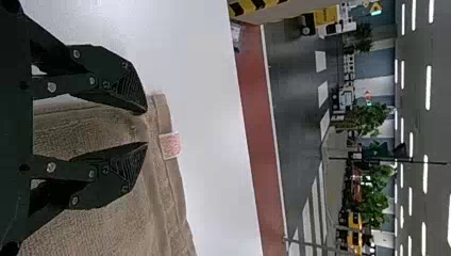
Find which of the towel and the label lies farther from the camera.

label

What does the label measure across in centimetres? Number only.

2.0

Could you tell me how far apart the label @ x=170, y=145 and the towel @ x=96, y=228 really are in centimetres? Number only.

9.8

